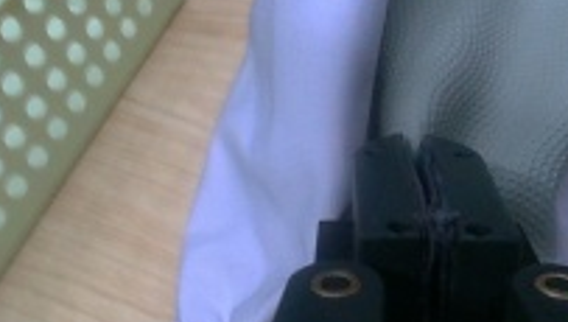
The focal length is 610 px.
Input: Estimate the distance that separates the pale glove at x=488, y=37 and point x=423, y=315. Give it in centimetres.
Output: ~6.3 centimetres.
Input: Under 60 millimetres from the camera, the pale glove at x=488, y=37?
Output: No.
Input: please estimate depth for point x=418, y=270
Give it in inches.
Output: ~2.9 inches.
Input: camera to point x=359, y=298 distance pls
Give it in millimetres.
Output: ~64 millimetres.
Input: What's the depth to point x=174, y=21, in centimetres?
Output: ~32.6 centimetres.
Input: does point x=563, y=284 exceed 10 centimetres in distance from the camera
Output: No.
